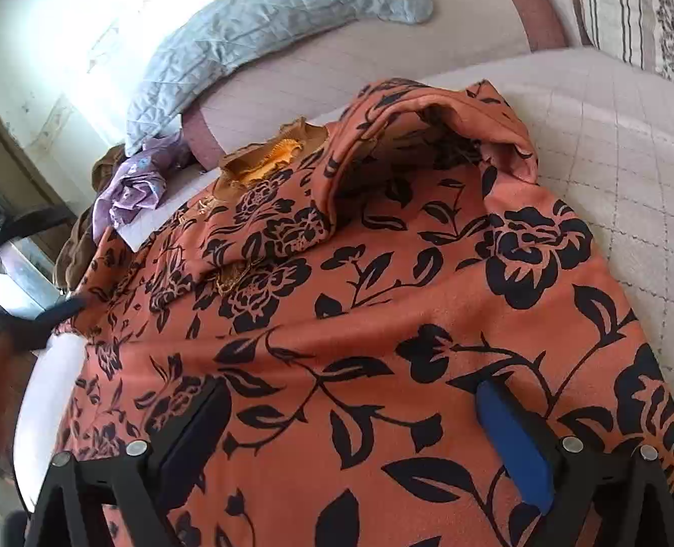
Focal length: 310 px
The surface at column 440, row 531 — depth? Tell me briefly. That's 0.067m.
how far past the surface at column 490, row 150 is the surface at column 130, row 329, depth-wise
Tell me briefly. The gap is 0.109m.
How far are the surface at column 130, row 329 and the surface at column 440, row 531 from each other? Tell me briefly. Just about 0.315m.
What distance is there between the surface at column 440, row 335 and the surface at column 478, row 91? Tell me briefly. Best guess: 0.236m.
